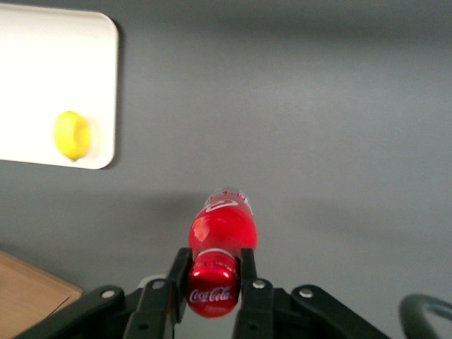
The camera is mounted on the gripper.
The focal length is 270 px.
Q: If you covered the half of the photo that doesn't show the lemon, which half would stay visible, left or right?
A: left
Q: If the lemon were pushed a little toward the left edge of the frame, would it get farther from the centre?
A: yes
